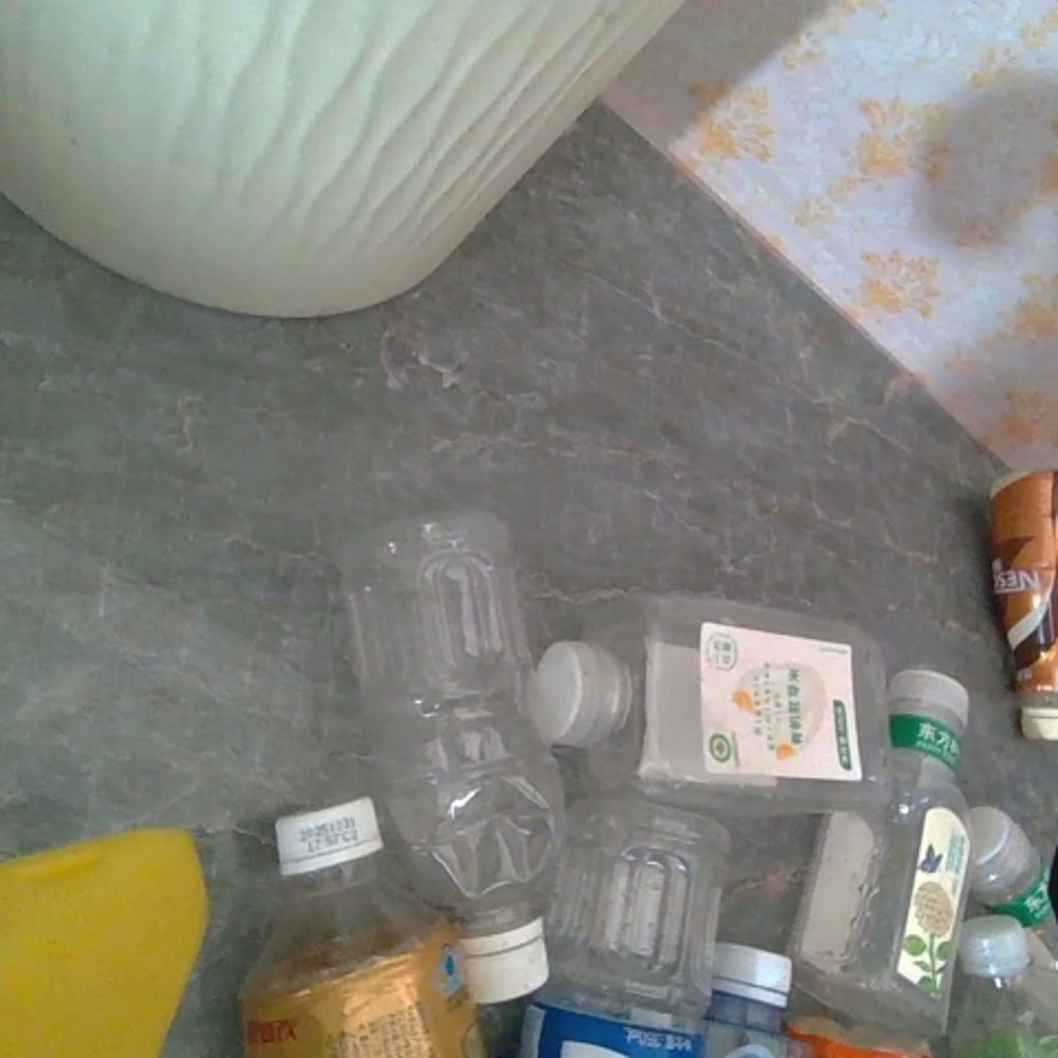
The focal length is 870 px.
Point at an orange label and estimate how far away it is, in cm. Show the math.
Pixel: (1043, 530)
Edge pixels: (1044, 470), (1044, 691)
Span in pixels = 691 - 470 = 221 px
Real span ~ 13.4 cm
Distance from the camera = focal length * real span / span in pixels = 870 * 13.4 / 221 = 52.8 cm
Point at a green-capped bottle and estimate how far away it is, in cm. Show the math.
Pixel: (884, 898)
Edge pixels: (821, 839), (969, 863)
Span in pixels = sqrt((969 - 821)**2 + (863 - 839)**2) = 150 px
Real span ~ 6.5 cm
Distance from the camera = focal length * real span / span in pixels = 870 * 6.5 / 150 = 37.7 cm
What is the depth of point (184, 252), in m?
0.29
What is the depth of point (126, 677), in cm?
28.1
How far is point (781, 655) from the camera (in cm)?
37.2
